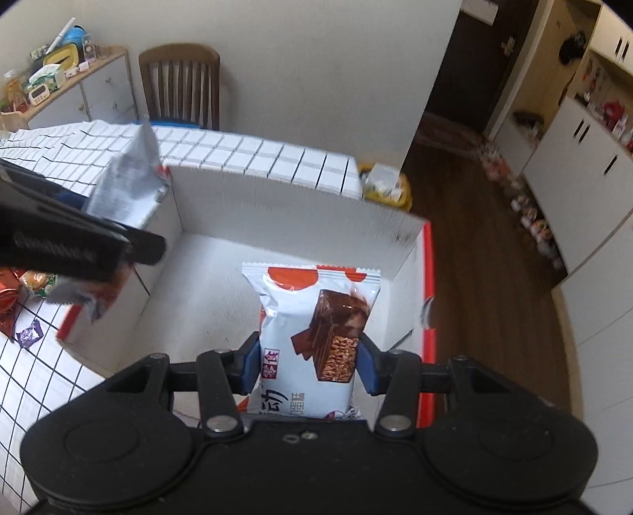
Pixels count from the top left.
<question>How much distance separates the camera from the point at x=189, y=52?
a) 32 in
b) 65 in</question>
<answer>a</answer>
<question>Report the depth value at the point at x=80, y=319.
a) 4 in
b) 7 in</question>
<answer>b</answer>
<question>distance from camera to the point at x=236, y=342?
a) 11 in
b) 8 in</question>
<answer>a</answer>
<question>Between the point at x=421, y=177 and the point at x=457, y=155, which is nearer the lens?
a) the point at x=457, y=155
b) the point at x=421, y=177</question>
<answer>b</answer>
